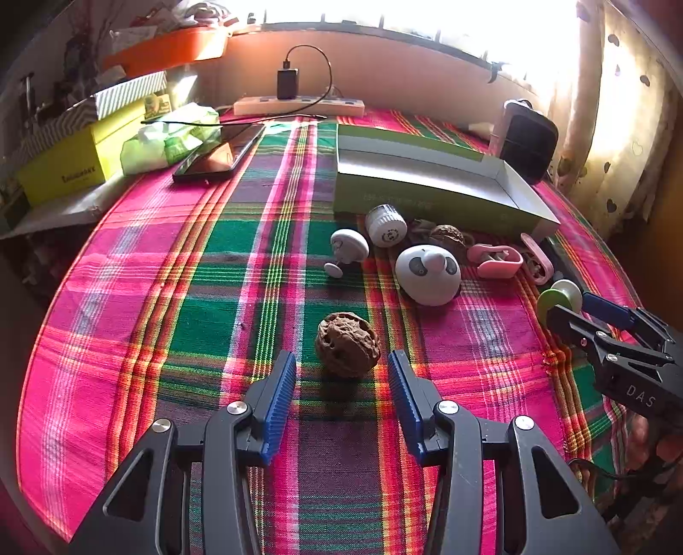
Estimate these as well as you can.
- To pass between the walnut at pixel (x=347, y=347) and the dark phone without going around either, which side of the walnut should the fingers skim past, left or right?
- left
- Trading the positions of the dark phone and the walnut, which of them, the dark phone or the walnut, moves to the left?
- the walnut
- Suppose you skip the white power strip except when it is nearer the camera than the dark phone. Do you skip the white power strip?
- yes
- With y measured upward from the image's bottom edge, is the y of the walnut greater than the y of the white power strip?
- no
